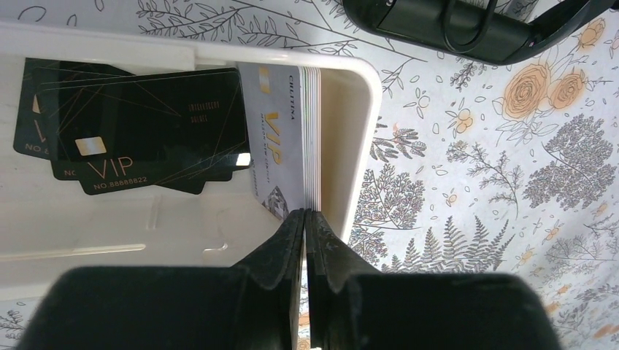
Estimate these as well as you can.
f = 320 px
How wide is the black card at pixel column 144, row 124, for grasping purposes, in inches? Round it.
I'd put it at 2 in.
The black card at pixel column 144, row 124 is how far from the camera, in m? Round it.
Looks like 0.15 m.
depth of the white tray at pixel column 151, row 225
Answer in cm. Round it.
Close to 16 cm.
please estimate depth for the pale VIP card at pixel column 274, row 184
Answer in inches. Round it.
6 in from the camera.
